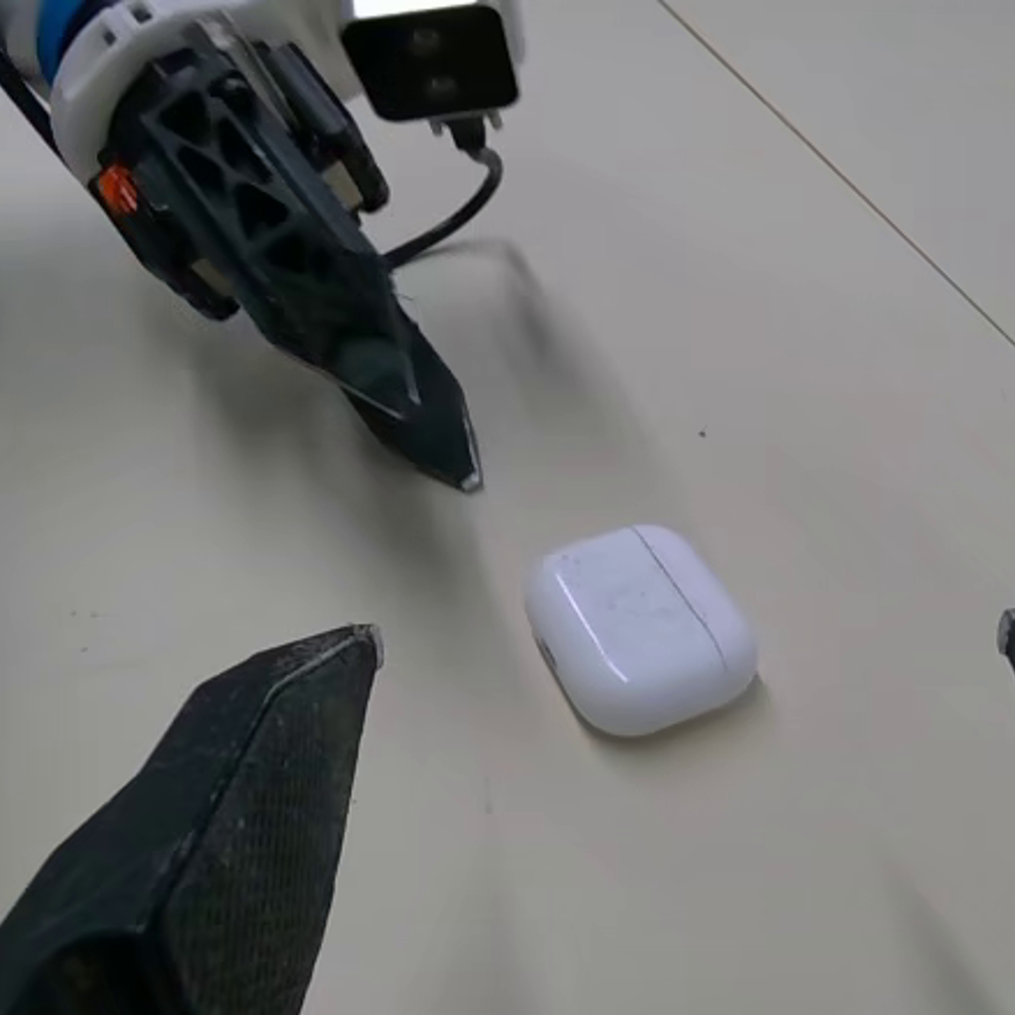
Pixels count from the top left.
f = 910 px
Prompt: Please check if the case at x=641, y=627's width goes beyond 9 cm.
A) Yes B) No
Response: B)

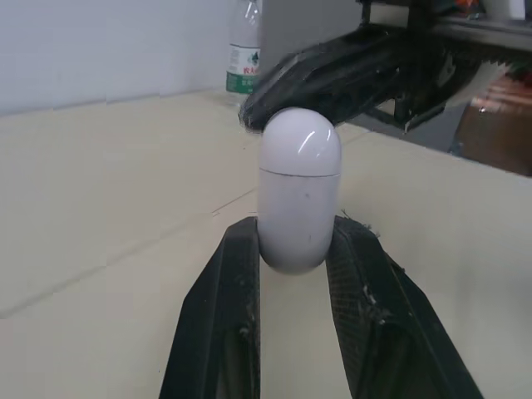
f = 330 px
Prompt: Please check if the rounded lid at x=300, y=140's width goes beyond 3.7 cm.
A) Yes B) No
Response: B)

